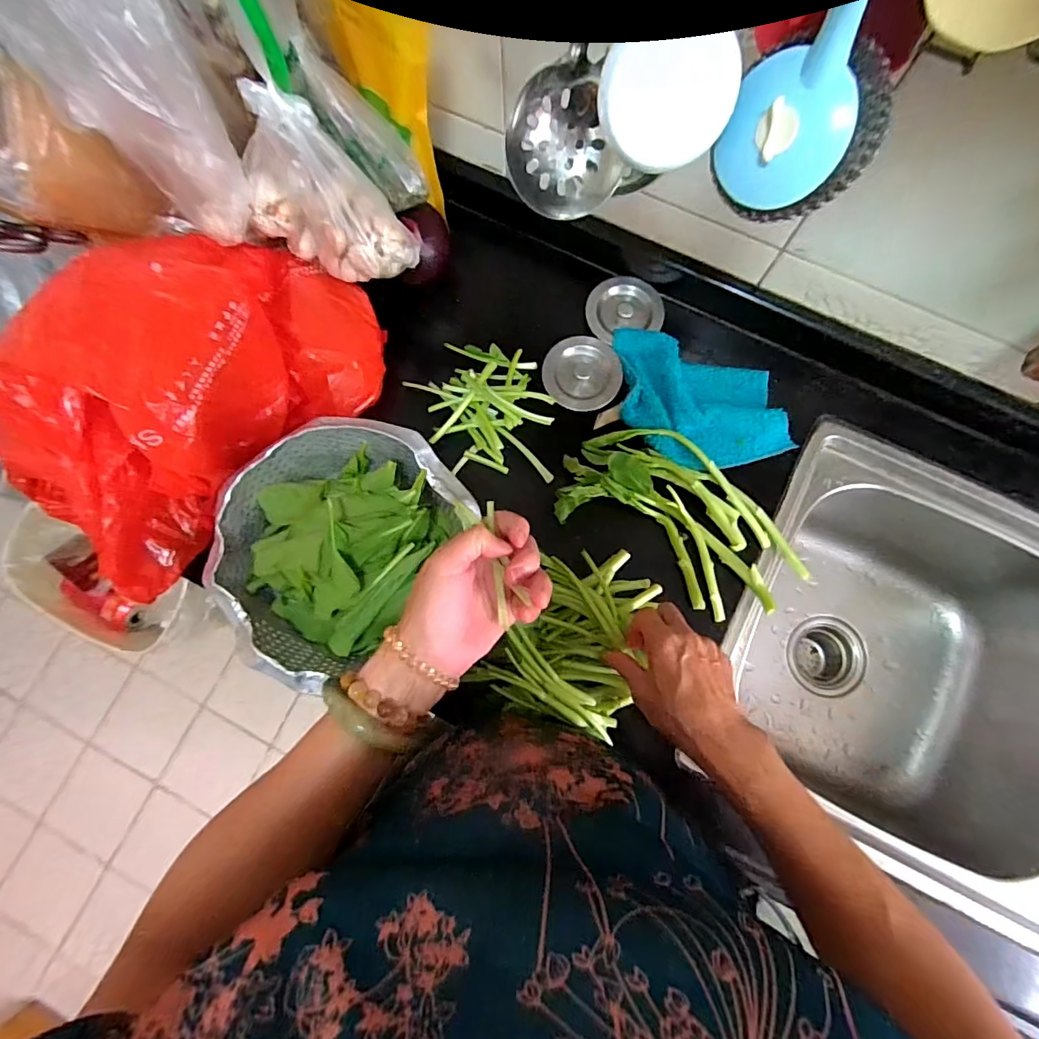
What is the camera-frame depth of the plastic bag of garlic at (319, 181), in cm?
43.6
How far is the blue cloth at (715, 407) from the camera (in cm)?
56.7
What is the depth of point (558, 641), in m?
0.481
